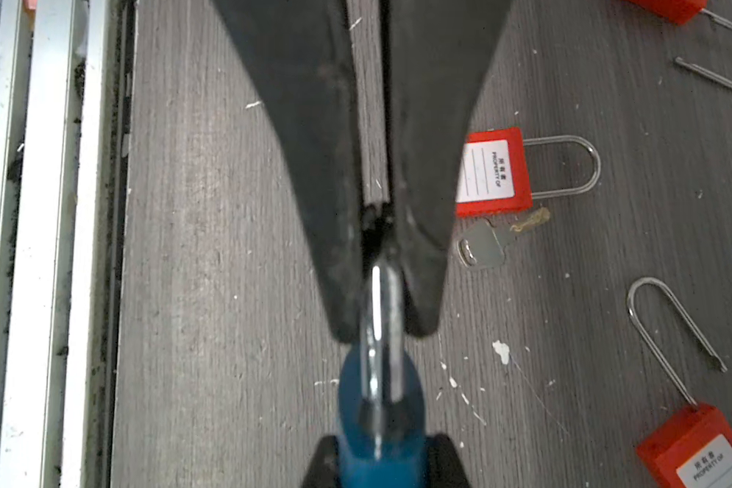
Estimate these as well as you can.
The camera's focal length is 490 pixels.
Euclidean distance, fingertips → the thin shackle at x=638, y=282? Approx. 205 mm.
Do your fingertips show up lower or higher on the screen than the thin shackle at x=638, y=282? Lower.
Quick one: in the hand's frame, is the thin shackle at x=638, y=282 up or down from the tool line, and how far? Down by 72 mm.
